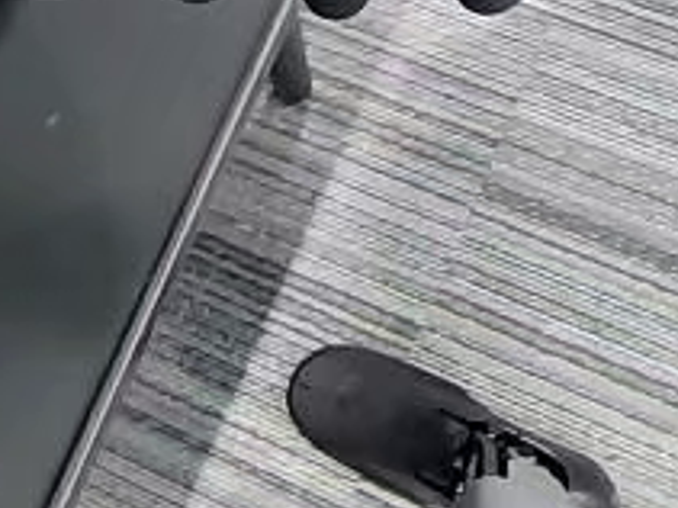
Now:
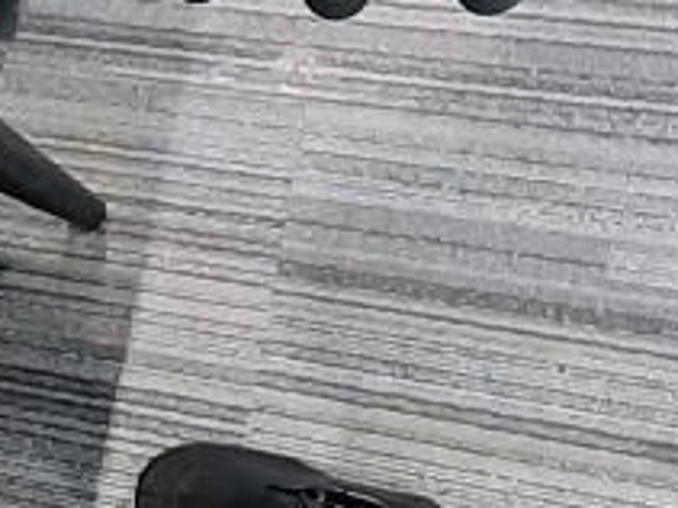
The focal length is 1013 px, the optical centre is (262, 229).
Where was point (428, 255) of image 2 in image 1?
[649, 212]
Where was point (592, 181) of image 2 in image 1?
out of view
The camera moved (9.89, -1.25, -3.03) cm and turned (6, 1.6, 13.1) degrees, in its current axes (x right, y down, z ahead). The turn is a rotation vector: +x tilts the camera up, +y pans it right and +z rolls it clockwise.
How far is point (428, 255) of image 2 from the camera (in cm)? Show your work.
In image 1: (649, 212)
Lens distortion: small
With the camera's turn undone = (649, 212) rotated by (-6, -1.6, -13.1) degrees = (615, 234)
Shift in x = 615 - 428 = 187 px
Pixels from centre = 615 - 262 = 353 px
Depth = (focal length * move right - pixels from centre * move ahead) / shift = (1013 * 9.89 - 353 * (-3.03)) / 187 = (10018.57 - (-1069.59)) / 187 = 11088.16 / 187 = 59.3 cm
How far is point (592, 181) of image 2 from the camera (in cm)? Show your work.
In image 1: out of view, so can't triangulate
Depth ~ 59.0 cm
